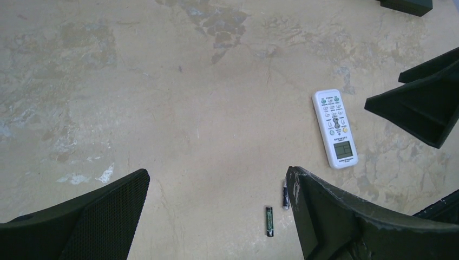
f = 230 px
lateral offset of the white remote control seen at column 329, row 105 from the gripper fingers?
Right: 16.9 centimeters
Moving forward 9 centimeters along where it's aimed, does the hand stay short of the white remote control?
Yes
